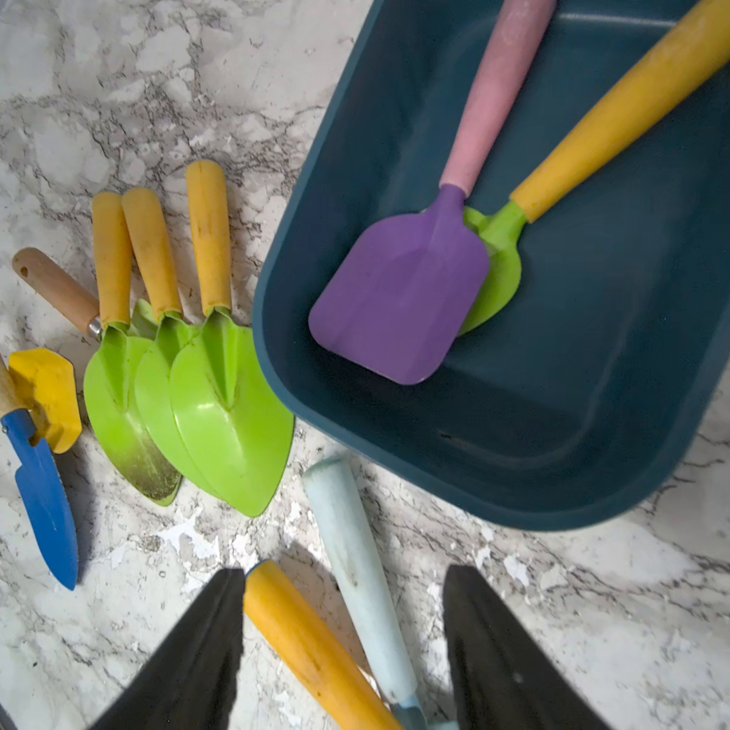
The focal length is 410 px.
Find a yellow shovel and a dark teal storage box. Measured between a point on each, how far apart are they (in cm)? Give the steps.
Yellow shovel: pixel (316, 646), depth ≈ 18.8 cm
Dark teal storage box: pixel (631, 354), depth ≈ 17.8 cm
Gap in the image plane ≈ 18.5 cm
Depth gap = 18.8 - 17.8 = 1.0 cm
Distance = √(gap in the image plane² + depth gap²) = √(18.5² + 1.0²) = 18.5 cm
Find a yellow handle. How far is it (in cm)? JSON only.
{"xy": [631, 101], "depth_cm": 16.8}
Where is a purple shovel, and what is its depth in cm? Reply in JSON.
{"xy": [401, 298], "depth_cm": 20.2}
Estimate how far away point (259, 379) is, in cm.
23.0
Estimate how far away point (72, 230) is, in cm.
33.5
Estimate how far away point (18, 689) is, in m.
0.280
